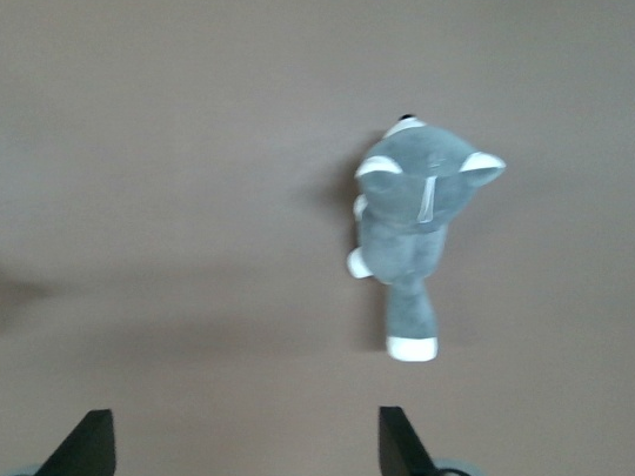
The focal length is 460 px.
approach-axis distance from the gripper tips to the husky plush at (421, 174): 28.6 cm
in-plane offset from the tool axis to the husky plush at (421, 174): 15.3 cm right; 10.0 cm up
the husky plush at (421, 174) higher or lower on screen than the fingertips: higher
